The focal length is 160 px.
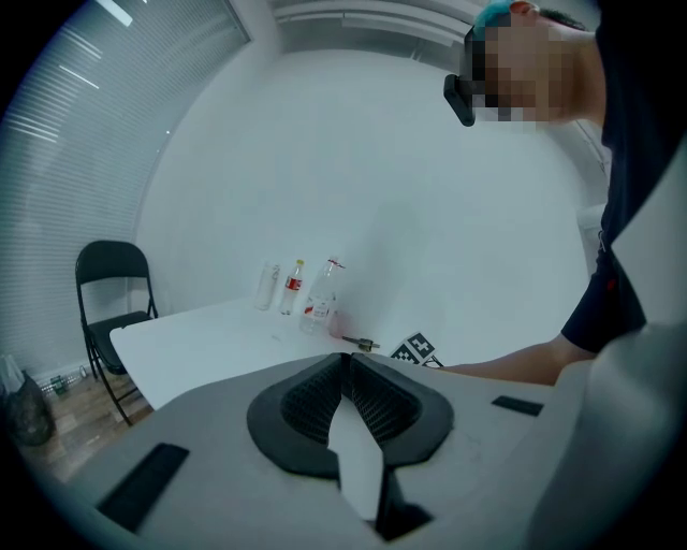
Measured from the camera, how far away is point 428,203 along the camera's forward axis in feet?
2.063

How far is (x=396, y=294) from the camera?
653 millimetres

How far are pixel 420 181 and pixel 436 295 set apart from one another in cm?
51.5

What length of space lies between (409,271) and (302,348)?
1.651ft

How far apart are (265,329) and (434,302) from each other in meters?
0.672

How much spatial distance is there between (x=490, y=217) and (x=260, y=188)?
3.686ft

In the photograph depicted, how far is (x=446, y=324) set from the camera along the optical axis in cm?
64.0

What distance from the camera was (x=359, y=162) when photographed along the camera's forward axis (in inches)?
25.46

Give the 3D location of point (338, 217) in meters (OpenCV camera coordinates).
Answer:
(-0.024, -0.240, 0.659)

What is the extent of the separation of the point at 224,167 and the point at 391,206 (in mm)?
937

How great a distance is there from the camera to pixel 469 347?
2.073 ft

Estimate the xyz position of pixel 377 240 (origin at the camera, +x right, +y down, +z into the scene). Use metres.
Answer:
(0.135, -0.142, 0.651)

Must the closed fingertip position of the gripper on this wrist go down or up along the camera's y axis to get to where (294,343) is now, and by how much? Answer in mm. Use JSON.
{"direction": "down", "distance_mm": 173}

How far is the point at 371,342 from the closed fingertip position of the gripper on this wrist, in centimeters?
56.5

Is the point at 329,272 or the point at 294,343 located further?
the point at 329,272

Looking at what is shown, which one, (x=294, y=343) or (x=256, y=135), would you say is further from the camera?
(x=256, y=135)

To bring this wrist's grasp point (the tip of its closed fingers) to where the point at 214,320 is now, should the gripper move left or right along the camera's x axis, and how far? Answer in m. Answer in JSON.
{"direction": "left", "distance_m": 0.412}

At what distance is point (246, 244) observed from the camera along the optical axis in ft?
2.257

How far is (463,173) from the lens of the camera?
23.94 inches

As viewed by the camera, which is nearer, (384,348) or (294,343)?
(294,343)

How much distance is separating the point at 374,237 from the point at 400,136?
21.42 inches

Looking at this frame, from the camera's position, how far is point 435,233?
2.071ft

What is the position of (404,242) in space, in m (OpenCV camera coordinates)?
(0.247, -0.134, 0.643)

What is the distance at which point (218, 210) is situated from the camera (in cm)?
69.9

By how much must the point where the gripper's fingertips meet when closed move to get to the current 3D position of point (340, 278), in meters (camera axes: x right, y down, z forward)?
(-0.023, -0.036, 0.557)
